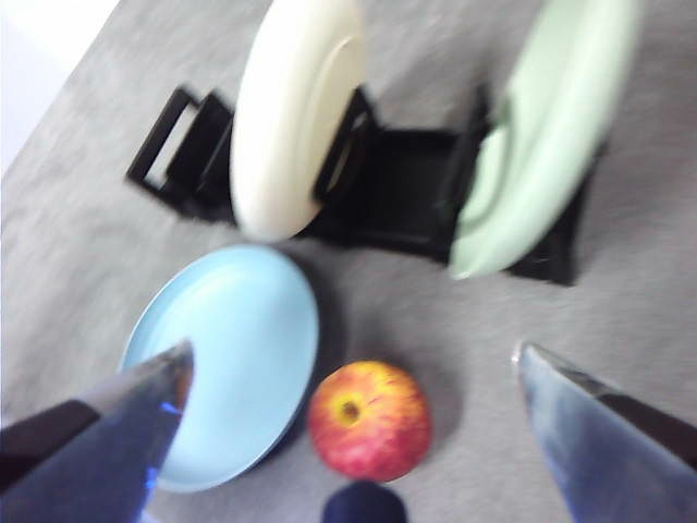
What's the minimum gripper opening that fits around the apple near (369, 418)? No need to be exact.

7 cm.

